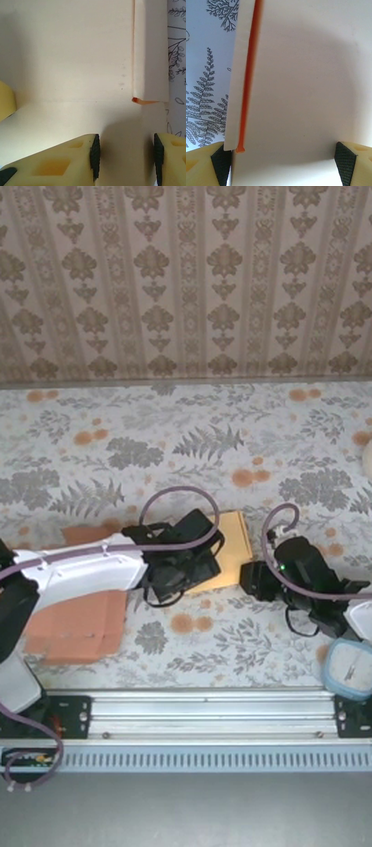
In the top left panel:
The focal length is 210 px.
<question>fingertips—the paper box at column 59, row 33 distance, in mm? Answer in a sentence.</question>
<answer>I estimate 71 mm.</answer>
